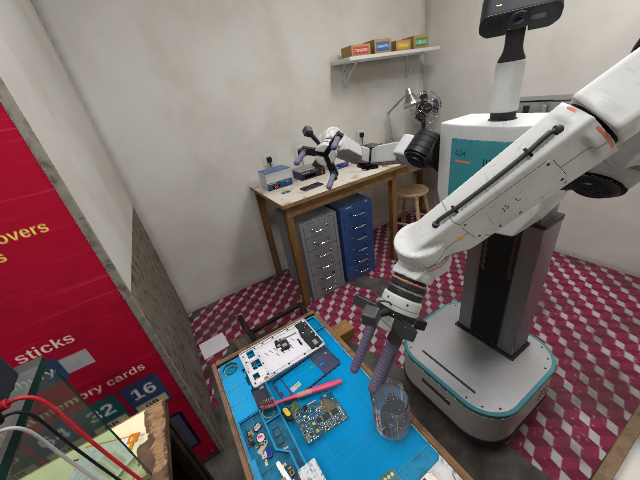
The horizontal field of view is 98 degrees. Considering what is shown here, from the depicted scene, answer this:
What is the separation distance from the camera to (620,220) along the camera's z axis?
5.765 ft

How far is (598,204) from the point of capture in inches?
71.64

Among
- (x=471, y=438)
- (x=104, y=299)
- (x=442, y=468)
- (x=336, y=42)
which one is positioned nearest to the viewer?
(x=442, y=468)

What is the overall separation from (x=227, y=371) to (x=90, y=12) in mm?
1785

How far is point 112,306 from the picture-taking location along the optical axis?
808 mm

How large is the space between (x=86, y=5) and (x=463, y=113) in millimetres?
2534

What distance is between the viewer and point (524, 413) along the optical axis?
1.071m

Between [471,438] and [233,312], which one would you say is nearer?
[471,438]

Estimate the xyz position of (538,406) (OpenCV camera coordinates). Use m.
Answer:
(0.908, 0.692, 1.158)

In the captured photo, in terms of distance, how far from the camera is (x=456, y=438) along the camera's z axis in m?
1.163

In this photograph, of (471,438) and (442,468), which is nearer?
(442,468)

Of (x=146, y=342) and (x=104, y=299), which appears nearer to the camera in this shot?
(x=104, y=299)

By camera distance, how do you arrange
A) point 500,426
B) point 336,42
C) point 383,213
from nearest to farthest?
point 500,426 < point 336,42 < point 383,213

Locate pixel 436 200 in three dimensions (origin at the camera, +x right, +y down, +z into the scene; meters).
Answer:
(1.218, -0.413, 2.914)

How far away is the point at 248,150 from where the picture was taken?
6.386 ft

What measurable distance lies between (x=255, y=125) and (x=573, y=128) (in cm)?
187.4

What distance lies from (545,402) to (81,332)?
1.790m

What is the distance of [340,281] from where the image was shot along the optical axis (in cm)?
211.6

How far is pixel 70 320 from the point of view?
0.765m

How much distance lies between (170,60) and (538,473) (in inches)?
100.05

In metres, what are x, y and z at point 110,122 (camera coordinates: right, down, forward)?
(-1.139, -0.639, 1.515)

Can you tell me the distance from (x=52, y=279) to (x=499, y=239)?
1373mm

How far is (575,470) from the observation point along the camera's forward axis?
1021mm
